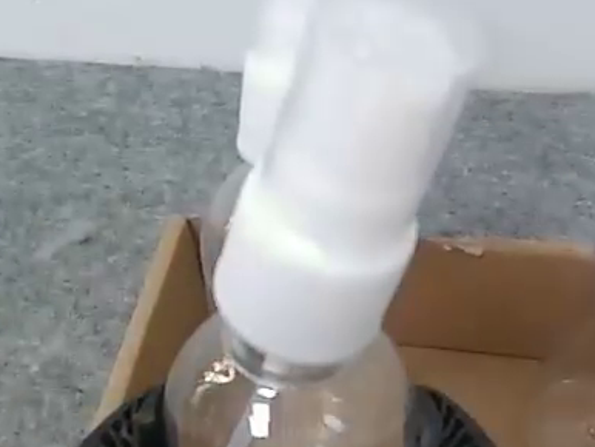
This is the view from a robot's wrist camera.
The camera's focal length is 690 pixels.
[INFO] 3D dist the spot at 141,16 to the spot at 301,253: 28.3 centimetres
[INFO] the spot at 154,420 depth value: 10.8 centimetres
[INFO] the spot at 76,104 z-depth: 32.8 centimetres
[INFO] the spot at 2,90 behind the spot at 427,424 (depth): 22.7 centimetres
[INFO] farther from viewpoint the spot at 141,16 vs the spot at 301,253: the spot at 141,16
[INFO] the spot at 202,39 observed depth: 33.9 centimetres
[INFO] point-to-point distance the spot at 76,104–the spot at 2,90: 3.8 centimetres
